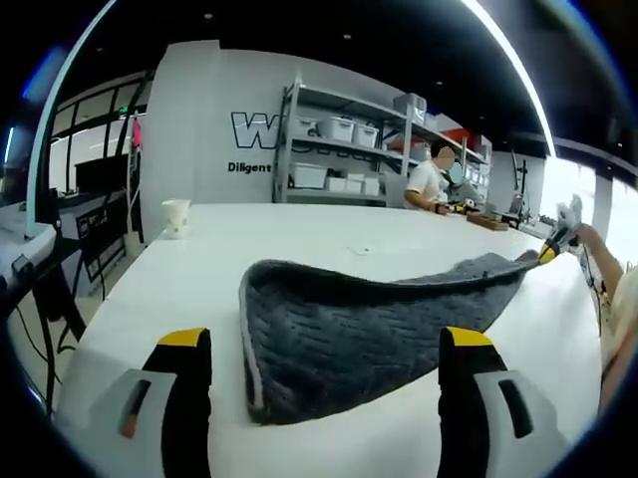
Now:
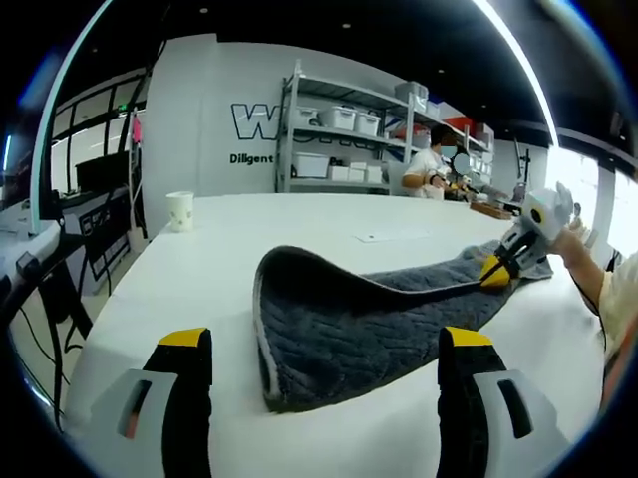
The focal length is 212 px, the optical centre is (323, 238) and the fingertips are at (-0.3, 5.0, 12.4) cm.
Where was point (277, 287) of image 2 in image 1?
[263, 301]
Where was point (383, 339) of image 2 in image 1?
[370, 355]
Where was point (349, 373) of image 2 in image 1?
[333, 388]
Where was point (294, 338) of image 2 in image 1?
[280, 351]
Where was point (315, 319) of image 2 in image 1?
[302, 333]
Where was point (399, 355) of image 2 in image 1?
[385, 371]
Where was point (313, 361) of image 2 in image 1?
[298, 375]
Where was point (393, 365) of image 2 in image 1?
[378, 382]
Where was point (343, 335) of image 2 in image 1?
[329, 349]
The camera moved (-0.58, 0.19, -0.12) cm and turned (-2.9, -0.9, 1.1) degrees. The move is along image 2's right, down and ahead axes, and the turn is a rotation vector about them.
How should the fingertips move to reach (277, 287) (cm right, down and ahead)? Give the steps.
Match in image 1: (263, 301)
Lens distortion: small
Without the rotation = (263, 301) rotated by (2.9, 0.9, -1.1) degrees = (268, 290)
Parallax in x = 268 - 277 = -9 px, too small to triangulate
Estimated depth ≈ 20.7 cm
Right of the camera ≈ -4.6 cm
Down from the camera ≈ 5.0 cm
From the fingertips = (right, down, depth) - fingertips = (-4.6, 5.0, 20.7) - (-0.3, 5.0, 12.4) = (-4.3, 0.0, 8.3) cm
Would closing now pinch that exact spot? no
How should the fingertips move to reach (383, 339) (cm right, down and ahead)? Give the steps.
Match in image 1: (370, 355)
Lens distortion: too large to triangulate
Estimated depth ≈ 16.8 cm
Right of the camera ≈ 5.3 cm
Down from the camera ≈ 9.0 cm
From the fingertips = (right, down, depth) - fingertips = (5.3, 9.0, 16.8) - (-0.3, 5.0, 12.4) = (5.6, 4.0, 4.4) cm
Would closing now pinch that exact spot? no
